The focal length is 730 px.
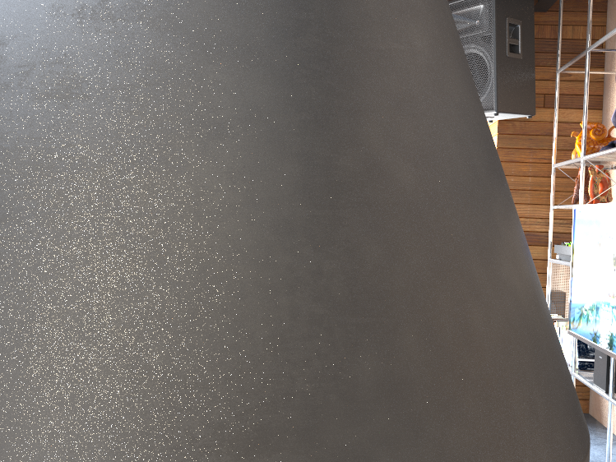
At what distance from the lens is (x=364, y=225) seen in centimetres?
63

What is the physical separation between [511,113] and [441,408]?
12.5 ft

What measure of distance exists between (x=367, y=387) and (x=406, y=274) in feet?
0.37

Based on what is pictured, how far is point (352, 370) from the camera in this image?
58 cm

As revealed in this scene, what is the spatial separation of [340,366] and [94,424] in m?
0.19

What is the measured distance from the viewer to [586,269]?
11.1 feet

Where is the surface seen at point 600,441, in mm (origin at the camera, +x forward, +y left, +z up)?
(4117, -1641, -1178)

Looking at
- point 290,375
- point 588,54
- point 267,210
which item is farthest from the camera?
point 588,54

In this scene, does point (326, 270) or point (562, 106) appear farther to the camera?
point (562, 106)

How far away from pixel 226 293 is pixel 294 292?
0.06 metres

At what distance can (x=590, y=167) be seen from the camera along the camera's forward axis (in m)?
3.95

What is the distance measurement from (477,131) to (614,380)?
2879 mm

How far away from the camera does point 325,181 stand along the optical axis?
2.05ft

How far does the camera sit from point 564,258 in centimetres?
419

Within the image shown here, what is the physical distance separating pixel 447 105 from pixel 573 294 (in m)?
3.04

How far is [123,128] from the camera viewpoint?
58 cm

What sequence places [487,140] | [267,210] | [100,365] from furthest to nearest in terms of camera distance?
[487,140] → [267,210] → [100,365]

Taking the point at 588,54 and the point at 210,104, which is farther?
the point at 588,54

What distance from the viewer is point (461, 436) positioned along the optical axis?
619 millimetres

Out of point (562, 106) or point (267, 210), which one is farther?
point (562, 106)

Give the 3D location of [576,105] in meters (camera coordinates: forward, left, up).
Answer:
(4.70, -1.72, 0.81)

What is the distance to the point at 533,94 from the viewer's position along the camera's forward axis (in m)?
4.33

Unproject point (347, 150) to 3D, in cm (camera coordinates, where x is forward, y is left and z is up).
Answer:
(65, -4, 7)
